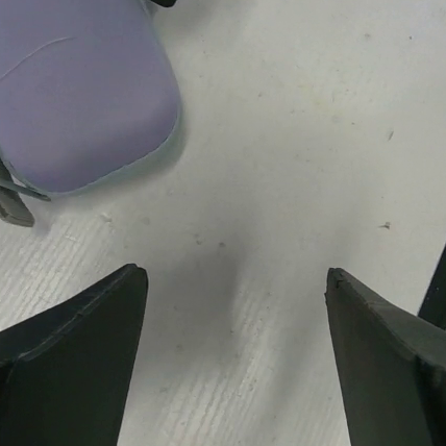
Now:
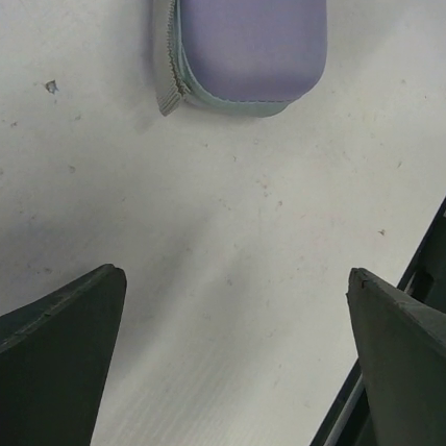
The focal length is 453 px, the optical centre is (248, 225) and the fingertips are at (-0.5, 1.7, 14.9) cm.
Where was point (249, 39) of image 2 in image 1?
[55, 125]
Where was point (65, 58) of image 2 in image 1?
out of view
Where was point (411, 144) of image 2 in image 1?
[403, 104]
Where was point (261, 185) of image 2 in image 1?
[190, 235]
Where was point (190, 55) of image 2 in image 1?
[13, 170]
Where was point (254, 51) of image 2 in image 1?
[63, 135]
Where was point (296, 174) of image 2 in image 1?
[234, 207]
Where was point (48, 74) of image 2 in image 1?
out of view
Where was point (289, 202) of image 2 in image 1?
[233, 240]
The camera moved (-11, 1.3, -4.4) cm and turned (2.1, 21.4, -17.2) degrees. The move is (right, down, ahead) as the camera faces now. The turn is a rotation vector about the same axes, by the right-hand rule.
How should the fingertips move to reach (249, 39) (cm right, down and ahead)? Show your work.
In image 1: (55, 125)
Lens distortion: small
Corrected for the turn = (55, 125) rotated by (-2.1, -21.4, 17.2) degrees = (-137, 23)
Parallax in x = -137 - 249 = -386 px
Pixels from centre = -137 - 248 = -385 px
Depth = (focal length · move right - pixels from centre · move ahead) / parallax = (453 · (-11) - (-385) · (-4.4)) / (-386) = (-4983 - 1694) / (-386) = -6677 / (-386) = 17.3 cm
Right of the camera = (x - centre x) · depth / focal length = (249 - 248) · 17.3 / 453 = 0.0 cm
Down from the camera = (y - centre y) · depth / focal length = (39 - 225) · 17.3 / 453 = -7.1 cm
From the fingertips = (right, down, depth) - fingertips = (0.0, -7.1, 17.3) - (-0.5, 1.7, 14.9) = (0.5, -8.8, 2.4) cm
Would the fingertips close on that exact spot? no
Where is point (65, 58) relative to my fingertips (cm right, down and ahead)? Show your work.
In image 1: out of view, so can't triangulate
Depth by eye ≈ 17.3 cm
Right of the camera = (x - centre x) · depth / focal length = (65 - 248) · 17.3 / 453 = -7.0 cm
Down from the camera = (y - centre y) · depth / focal length = (58 - 225) · 17.3 / 453 = -6.4 cm
From the fingertips = (right, down, depth) - fingertips = (-7.0, -6.4, 17.3) - (-0.5, 1.7, 14.9) = (-6.5, -8.1, 2.4) cm
Would the fingertips close on that exact spot? no
